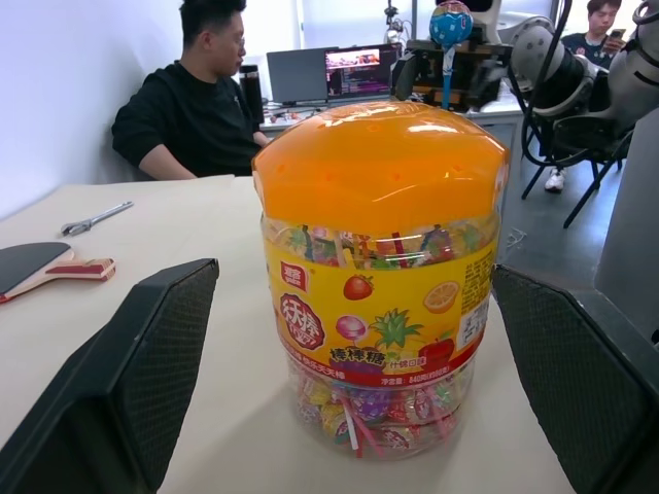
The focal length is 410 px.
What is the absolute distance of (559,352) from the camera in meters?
0.072

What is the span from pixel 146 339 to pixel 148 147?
106.3cm

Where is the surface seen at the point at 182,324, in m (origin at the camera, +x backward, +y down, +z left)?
(-0.077, 0.015, 0.028)

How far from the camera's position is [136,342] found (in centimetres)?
6.2

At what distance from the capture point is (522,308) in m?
0.087

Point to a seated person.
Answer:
(196,108)

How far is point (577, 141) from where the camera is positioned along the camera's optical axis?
1.402 feet

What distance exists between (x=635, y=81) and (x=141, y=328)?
1.541 ft

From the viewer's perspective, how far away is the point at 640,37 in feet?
1.171

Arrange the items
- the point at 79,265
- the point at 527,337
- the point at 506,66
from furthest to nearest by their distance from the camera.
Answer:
the point at 79,265, the point at 506,66, the point at 527,337

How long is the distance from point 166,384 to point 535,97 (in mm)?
464

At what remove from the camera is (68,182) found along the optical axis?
2.755ft

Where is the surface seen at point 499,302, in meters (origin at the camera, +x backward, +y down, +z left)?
(-0.099, 0.013, -0.042)

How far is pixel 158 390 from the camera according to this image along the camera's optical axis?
0.218 feet

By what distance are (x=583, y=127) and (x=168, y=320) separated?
47.6 cm

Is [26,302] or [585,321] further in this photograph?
[26,302]

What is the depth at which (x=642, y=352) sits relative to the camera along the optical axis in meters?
0.060

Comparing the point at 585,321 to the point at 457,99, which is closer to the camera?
the point at 585,321
